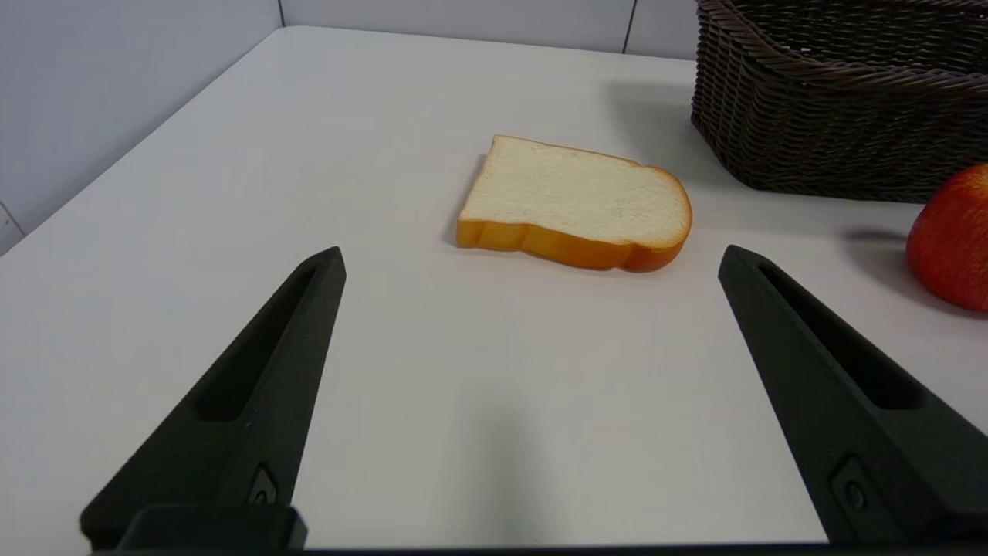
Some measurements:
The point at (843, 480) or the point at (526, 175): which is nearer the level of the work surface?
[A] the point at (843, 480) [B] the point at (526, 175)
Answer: B
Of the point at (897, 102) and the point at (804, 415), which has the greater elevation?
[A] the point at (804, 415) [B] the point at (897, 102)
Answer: A
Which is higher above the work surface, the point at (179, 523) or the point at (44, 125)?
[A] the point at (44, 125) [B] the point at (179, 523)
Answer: B
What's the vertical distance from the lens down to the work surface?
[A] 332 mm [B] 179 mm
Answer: B
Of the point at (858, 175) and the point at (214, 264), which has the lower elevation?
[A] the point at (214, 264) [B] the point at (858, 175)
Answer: A
